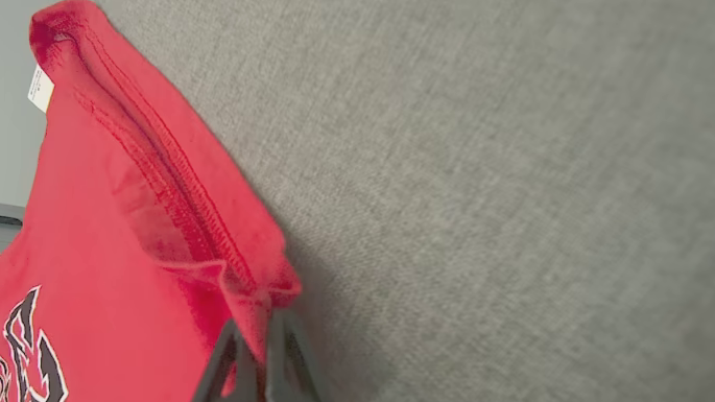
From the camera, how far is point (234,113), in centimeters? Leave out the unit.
14.3
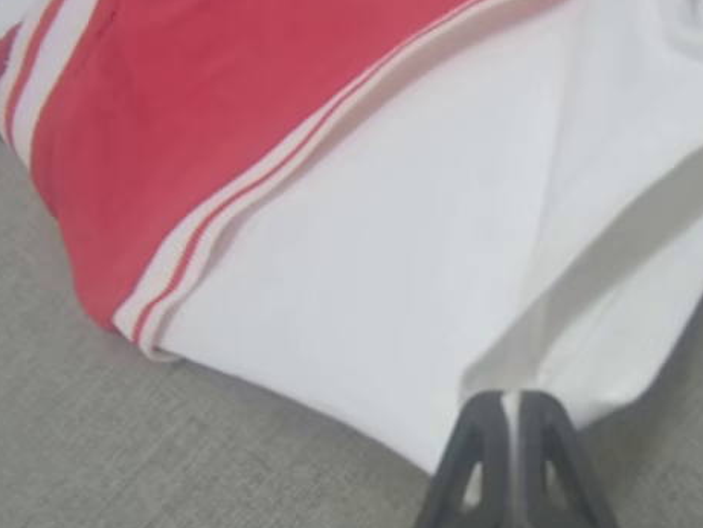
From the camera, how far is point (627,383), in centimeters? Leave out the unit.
11.7
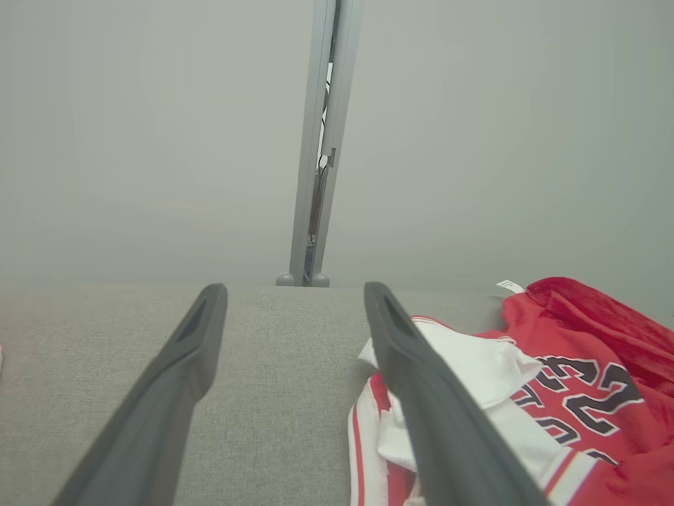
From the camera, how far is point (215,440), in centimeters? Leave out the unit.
20.7
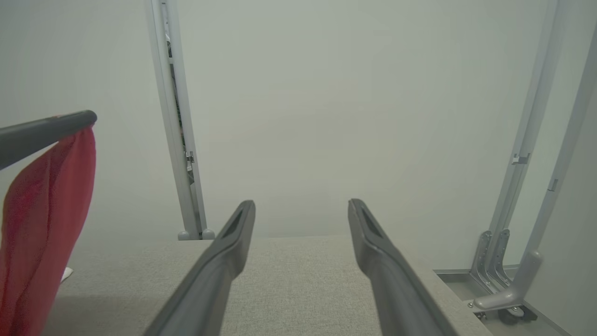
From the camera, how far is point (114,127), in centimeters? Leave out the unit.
62.9
